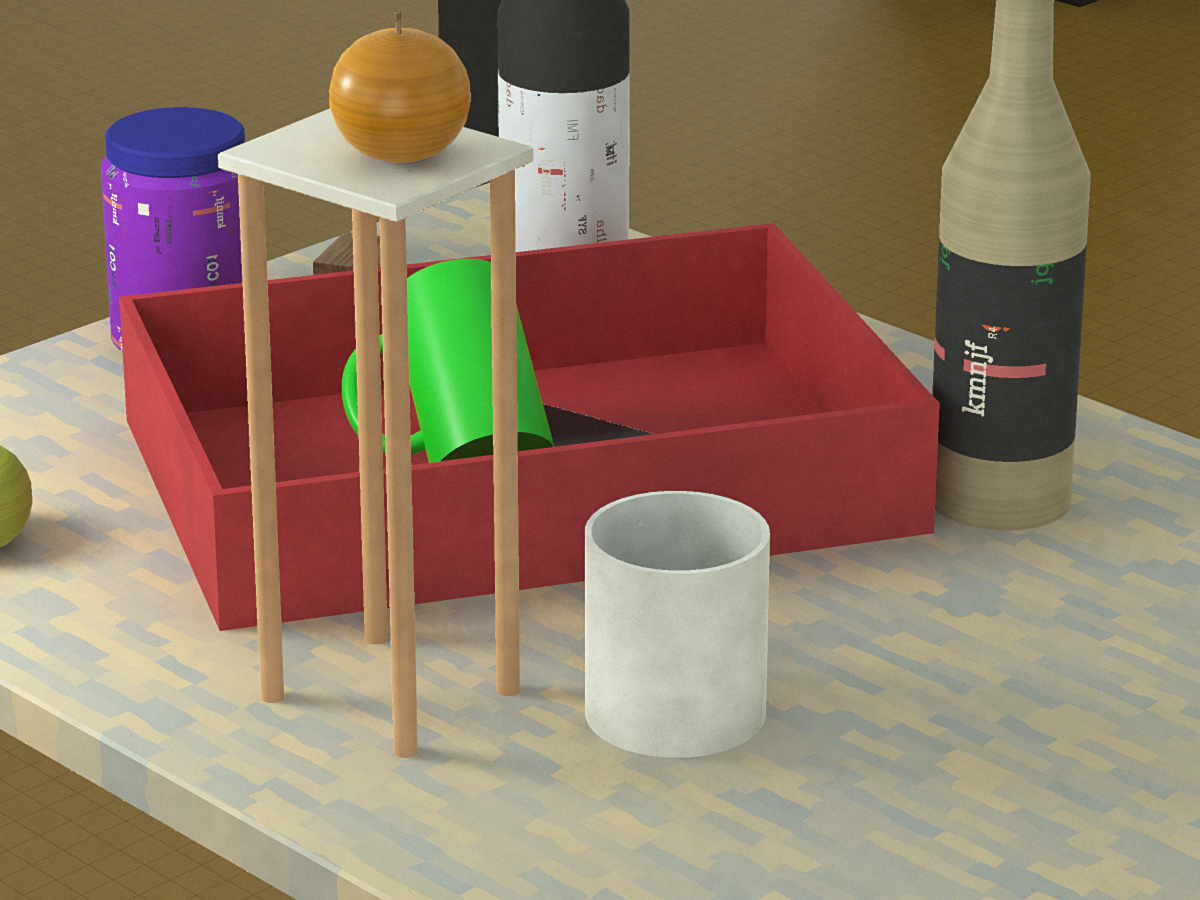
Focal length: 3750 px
- Which is the more distant of the jar at (169, 204) and the mug at (676, 626)?
Options: the jar | the mug
- the jar
- Can you tell me which is farther away, the spot at pixel (529, 277) or the spot at pixel (335, 42)?
Options: the spot at pixel (335, 42) | the spot at pixel (529, 277)
- the spot at pixel (335, 42)
- How far does the camera sit from the spot at pixel (614, 163)?
Options: 9.7 metres | 4.6 metres | 2.2 metres
- 2.2 metres
- Is the spot at pixel (341, 546) or the spot at pixel (342, 230) the nearer one?
Options: the spot at pixel (341, 546) | the spot at pixel (342, 230)
- the spot at pixel (341, 546)
